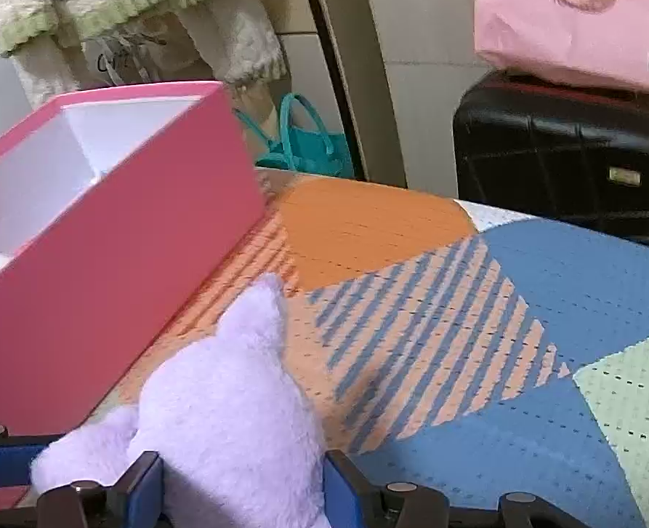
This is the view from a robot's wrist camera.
### Which is the closer of the two, the spot at pixel (x=630, y=73) or the spot at pixel (x=583, y=495)?
the spot at pixel (x=583, y=495)

### Tell me how far into the scene the spot at pixel (x=357, y=57) sits, measured from the camera.
approximately 122.7 centimeters

### how far away is the spot at pixel (x=1, y=497) from the camera in this shot
approximately 23.4 centimeters

### distance from camera to the spot at pixel (x=90, y=348)?
approximately 28.1 centimeters

### The spot at pixel (x=90, y=348) is how far from the spot at pixel (x=357, y=57)?
approximately 110.9 centimeters

### Compute the norm of the vector from the spot at pixel (x=1, y=497) to the spot at pixel (x=630, y=73).
approximately 83.2 centimeters

